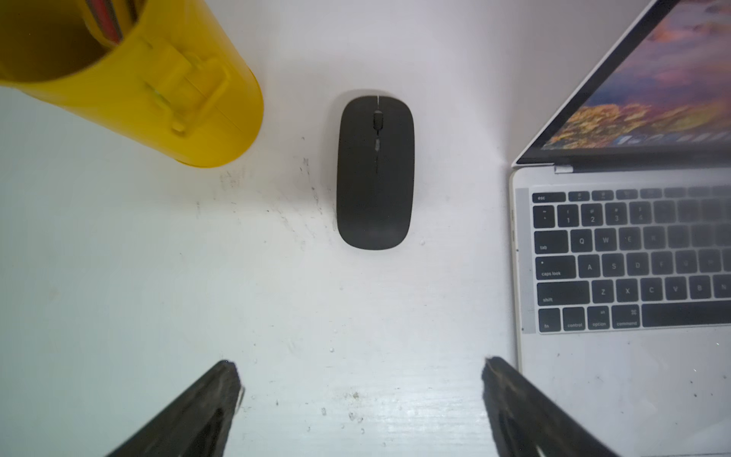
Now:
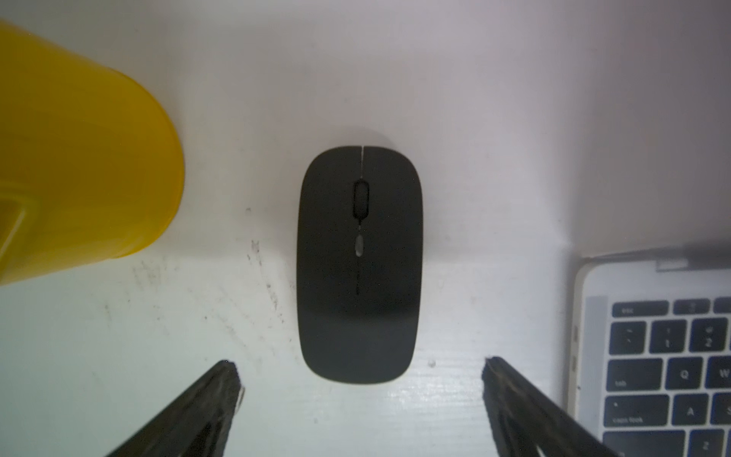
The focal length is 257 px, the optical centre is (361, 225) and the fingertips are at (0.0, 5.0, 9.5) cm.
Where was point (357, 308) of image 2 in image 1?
[376, 187]
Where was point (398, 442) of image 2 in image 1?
[399, 304]
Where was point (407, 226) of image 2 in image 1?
[405, 137]
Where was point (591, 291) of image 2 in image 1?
[518, 185]
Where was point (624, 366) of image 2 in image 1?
[544, 236]
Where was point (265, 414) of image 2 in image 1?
[305, 284]
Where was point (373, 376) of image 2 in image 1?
[383, 242]
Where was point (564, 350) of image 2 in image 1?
[507, 231]
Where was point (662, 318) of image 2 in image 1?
[563, 203]
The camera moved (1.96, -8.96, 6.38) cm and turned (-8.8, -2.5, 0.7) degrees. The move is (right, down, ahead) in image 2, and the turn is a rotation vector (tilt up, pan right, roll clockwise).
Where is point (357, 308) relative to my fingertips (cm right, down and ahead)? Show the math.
Same point in image 1: (376, 187)
Lens distortion: small
Without the rotation = (376, 187) rotated by (8.8, 2.5, -0.7) degrees = (387, 145)
Disparity in y = 145 - 308 = -163 px
Pixels from centre = 145 - 225 = -80 px
Depth = (focal length * move down - pixels from centre * move ahead) / disparity = (257 * (-8.96) - (-80) * 6.38) / (-163) = (-2302.72 - (-510.4)) / (-163) = -1792.32 / (-163) = 11.0 cm
Right of the camera ~ -0.2 cm
Down from the camera ~ 3.3 cm
From the fingertips = (right, down, depth) - fingertips = (-0.2, 3.3, 11.0) - (0.0, 5.0, 9.5) = (-0.2, -1.7, 1.5) cm
If I closed now, would that point be between the fingertips? no
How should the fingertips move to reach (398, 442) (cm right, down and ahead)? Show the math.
Same point in image 1: (399, 304)
Lens distortion: small
Without the rotation = (399, 304) rotated by (8.8, 2.5, -0.7) degrees = (410, 262)
Disparity in y = 262 - 442 = -180 px
Pixels from centre = 262 - 225 = 37 px
Depth = (focal length * move down - pixels from centre * move ahead) / disparity = (257 * (-8.96) - 37 * 6.38) / (-180) = (-2302.72 - 236.06) / (-180) = -2538.78 / (-180) = 14.1 cm
Right of the camera ~ 2.0 cm
Down from the camera ~ 11.2 cm
From the fingertips = (right, down, depth) - fingertips = (2.0, 11.2, 14.1) - (0.0, 5.0, 9.5) = (2.0, 6.2, 4.6) cm
If I closed now, would that point be between the fingertips? no
